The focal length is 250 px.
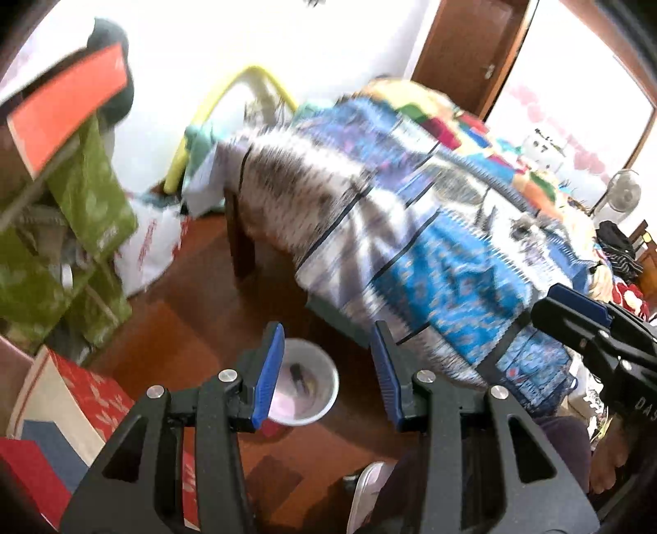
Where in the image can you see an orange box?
[70,107]

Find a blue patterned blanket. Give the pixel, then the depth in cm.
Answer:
(411, 247), 39.4 cm

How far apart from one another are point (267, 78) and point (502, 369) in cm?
138.1

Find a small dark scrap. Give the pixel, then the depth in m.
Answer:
(298,376), 0.628 m

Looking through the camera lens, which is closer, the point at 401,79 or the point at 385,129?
the point at 385,129

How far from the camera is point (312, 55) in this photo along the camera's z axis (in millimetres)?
1085

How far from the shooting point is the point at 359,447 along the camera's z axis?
568 millimetres

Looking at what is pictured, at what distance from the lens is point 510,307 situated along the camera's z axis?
0.366m

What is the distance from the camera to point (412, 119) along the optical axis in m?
0.723

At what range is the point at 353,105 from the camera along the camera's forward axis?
2.206ft

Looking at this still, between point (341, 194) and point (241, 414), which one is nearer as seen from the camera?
point (241, 414)

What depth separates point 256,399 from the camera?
7.2 cm

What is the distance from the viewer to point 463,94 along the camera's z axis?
6.763ft

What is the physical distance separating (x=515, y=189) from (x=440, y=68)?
2.540 metres

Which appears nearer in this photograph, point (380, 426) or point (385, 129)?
point (380, 426)

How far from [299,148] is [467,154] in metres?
0.608

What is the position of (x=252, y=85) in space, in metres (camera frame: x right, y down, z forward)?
(-0.364, -0.851, 0.935)

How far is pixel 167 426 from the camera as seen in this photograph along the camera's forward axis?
0.055m

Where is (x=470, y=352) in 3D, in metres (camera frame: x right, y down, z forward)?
(0.252, 0.156, 0.379)

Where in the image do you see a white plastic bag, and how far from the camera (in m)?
(148,247), 0.637 m

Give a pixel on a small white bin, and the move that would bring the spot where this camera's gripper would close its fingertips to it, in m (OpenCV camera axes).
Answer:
(335,382), offset (0.013, 0.210, 0.355)

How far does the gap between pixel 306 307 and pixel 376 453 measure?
1.666 feet

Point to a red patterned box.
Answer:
(95, 394)
